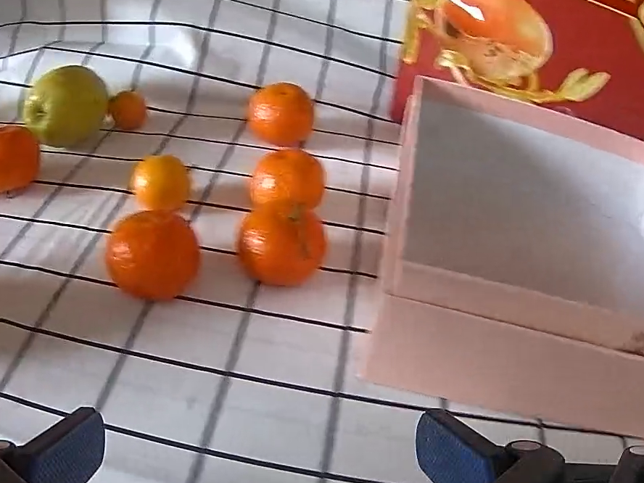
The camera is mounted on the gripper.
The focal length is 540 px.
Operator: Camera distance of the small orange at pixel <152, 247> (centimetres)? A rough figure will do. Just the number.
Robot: 24
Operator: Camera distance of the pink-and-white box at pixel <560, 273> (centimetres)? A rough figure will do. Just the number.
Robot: 28
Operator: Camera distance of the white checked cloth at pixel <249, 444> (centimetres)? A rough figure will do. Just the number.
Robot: 20
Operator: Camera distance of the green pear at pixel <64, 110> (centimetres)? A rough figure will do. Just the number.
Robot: 33
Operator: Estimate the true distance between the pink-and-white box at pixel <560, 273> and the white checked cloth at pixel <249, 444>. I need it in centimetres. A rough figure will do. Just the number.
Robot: 21
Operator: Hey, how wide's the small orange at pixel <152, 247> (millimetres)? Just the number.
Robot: 44
